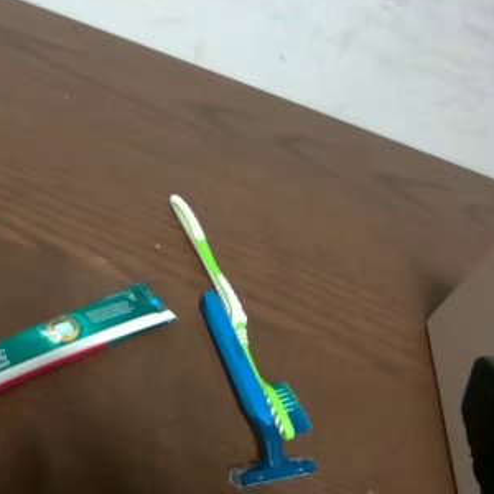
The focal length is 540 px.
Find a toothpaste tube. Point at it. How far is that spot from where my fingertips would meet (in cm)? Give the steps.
Where the fingertips would meet: at (194, 388), depth ≈ 9.5 cm
Toothpaste tube: at (56, 343), depth ≈ 25.4 cm
Ahead = object depth − fingertip depth = 25.4 − 9.5 = 15.9 cm
Right of the fingertips ≈ -6.7 cm
Down from the fingertips ≈ 3.5 cm
Total distance = √(ahead² + right² + down²) = √(15.9² + (-6.7)² + 3.5²) = 17.6 cm
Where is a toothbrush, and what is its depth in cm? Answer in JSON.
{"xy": [287, 412], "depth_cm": 27.4}
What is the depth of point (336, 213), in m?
0.456
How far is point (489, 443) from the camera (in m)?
0.087
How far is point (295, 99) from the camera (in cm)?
60.9
